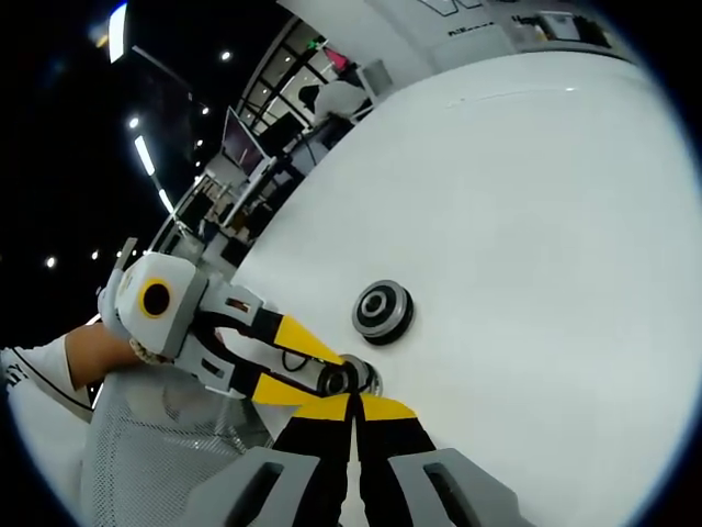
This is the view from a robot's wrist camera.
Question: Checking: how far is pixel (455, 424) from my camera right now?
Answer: About 4 in from the camera.

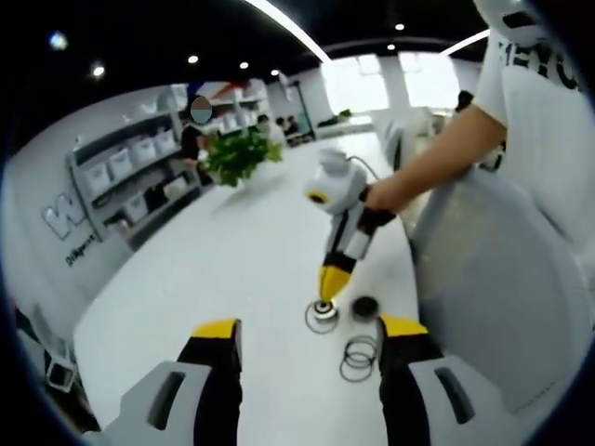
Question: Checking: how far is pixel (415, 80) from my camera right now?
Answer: About 127 in from the camera.

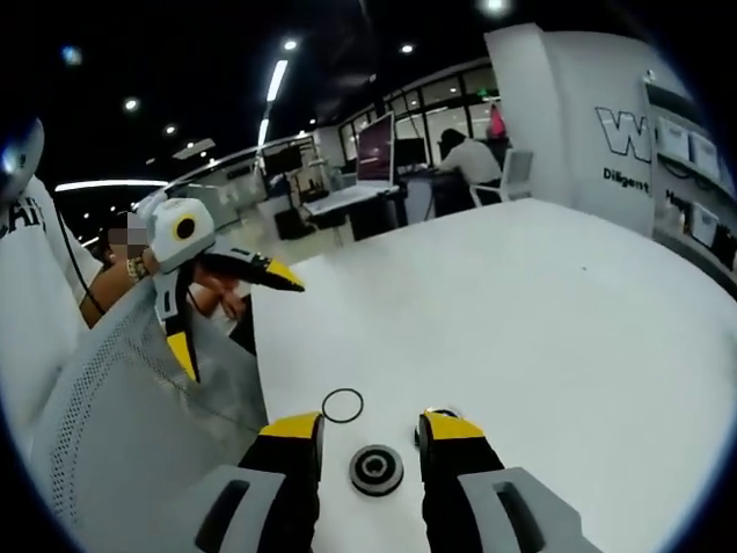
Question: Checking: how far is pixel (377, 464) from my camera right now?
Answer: About 6 in from the camera.

